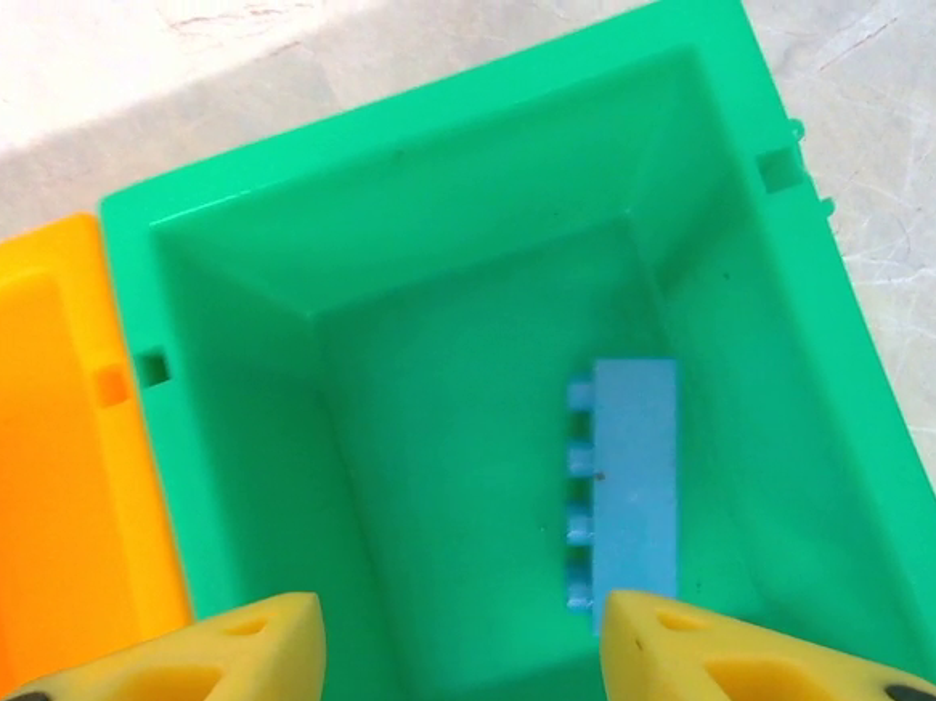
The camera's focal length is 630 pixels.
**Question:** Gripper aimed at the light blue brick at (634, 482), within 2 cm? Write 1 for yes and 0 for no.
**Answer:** 0

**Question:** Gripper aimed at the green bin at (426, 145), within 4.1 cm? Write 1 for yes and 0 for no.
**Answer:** 0

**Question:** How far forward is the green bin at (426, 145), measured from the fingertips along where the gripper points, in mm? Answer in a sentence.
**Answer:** In the pointing direction, the distance still to close between the jaws and the green bin at (426, 145) is 51 mm.

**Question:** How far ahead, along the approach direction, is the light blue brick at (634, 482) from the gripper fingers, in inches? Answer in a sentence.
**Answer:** The light blue brick at (634, 482) lies ahead of the gripper tips, along the gripper axis, by 2.0 in.

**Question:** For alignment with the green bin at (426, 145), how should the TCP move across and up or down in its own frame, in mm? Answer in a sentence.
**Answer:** In the gripper frame, pointing the fingers straight at the green bin at (426, 145) calls for a shift of 6 mm left and 62 mm up.

